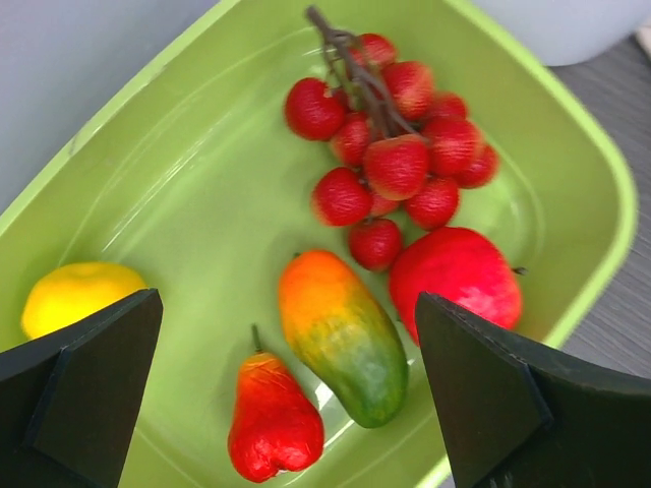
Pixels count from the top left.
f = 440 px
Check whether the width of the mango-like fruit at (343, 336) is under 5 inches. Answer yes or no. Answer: Yes
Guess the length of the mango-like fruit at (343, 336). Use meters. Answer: Approximately 0.110 meters
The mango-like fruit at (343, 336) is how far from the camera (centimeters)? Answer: Approximately 26.5 centimeters
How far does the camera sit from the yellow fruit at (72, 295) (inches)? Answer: Approximately 10.4 inches
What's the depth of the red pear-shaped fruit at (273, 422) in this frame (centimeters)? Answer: Approximately 25.9 centimeters
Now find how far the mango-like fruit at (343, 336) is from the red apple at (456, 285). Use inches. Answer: Approximately 2.8 inches
